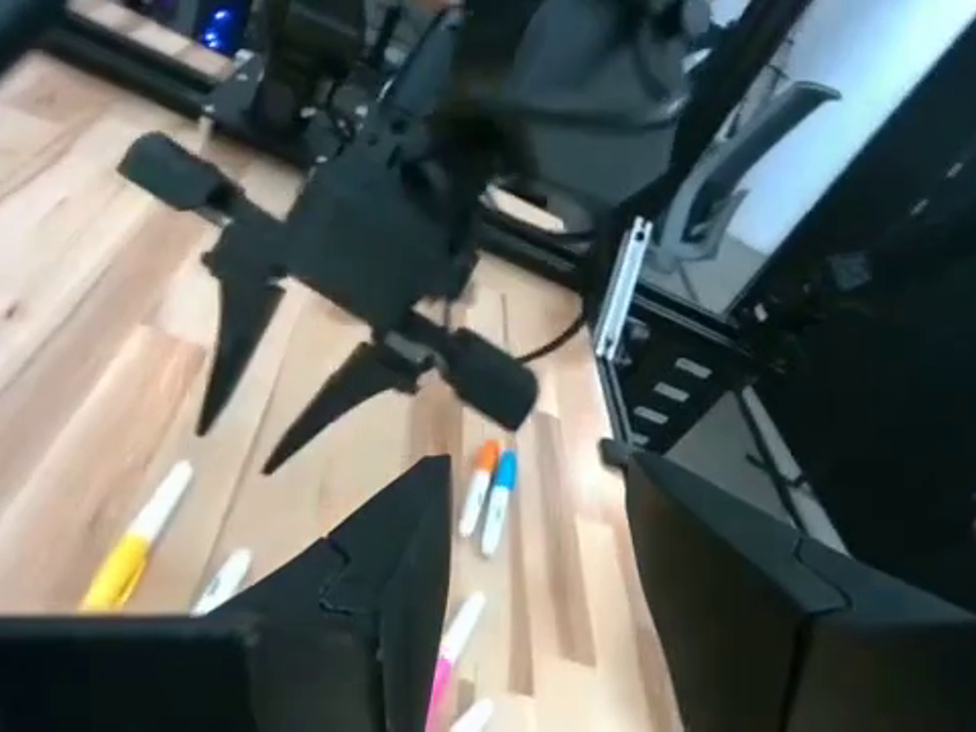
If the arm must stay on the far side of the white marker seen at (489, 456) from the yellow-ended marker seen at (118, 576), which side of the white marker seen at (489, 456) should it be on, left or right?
Right
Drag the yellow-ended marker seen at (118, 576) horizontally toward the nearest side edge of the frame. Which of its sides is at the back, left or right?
Right
